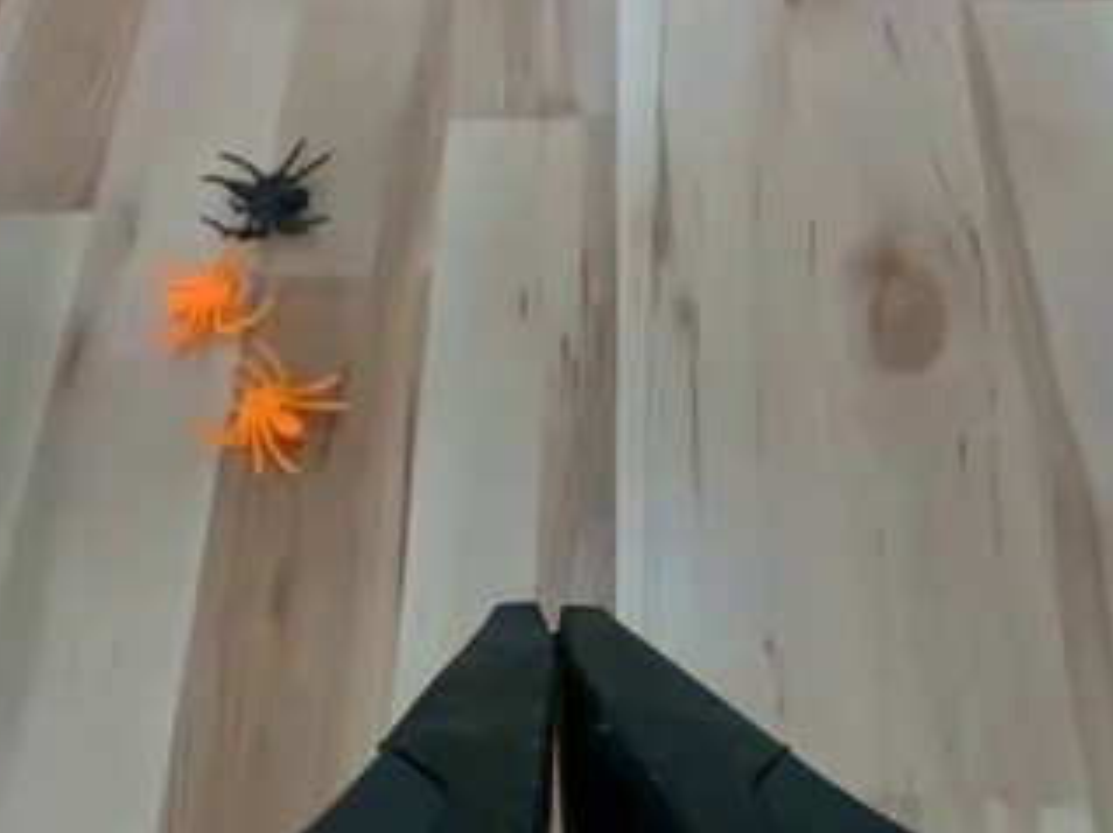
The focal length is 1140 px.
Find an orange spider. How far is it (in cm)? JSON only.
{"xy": [211, 288], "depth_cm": 27.4}
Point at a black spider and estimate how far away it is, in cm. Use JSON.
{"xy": [274, 194], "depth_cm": 28.5}
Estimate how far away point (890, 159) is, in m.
0.28
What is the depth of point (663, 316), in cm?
26.3
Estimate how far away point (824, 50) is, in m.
0.29
